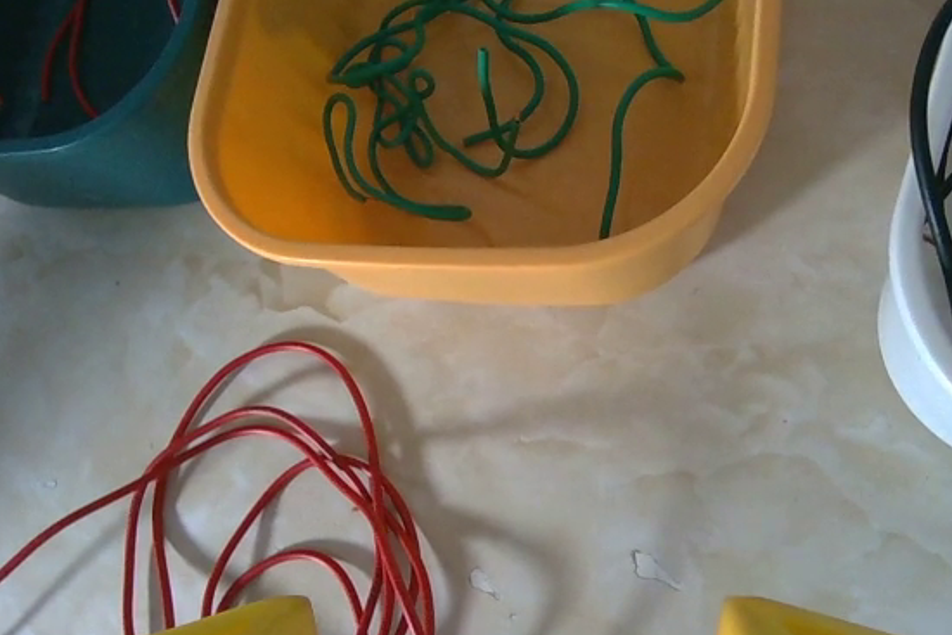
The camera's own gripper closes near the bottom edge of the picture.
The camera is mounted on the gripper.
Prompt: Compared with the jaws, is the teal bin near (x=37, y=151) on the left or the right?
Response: left

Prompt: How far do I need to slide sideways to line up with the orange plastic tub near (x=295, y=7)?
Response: left 2.9 inches

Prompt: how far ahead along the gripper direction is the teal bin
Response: about 6.1 inches

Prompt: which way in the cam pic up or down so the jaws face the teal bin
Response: up

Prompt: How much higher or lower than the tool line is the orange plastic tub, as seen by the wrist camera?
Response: up 3.3 inches

